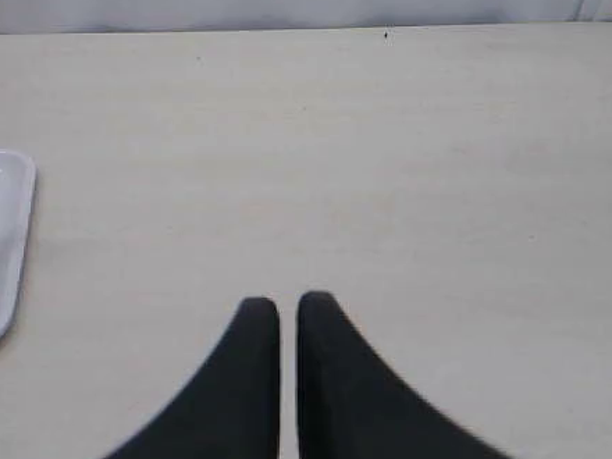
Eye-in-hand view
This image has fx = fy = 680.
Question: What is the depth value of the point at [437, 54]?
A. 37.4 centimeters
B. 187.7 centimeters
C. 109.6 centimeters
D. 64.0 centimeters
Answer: D.

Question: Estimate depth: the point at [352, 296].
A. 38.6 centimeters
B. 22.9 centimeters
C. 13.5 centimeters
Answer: A.

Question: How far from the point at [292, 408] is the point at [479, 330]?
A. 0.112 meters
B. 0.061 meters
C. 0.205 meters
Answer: A.

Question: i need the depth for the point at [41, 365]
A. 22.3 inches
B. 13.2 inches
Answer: B.

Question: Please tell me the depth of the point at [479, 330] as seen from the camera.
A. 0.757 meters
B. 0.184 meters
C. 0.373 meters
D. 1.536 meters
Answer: C.

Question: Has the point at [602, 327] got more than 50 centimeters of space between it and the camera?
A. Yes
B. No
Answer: B.

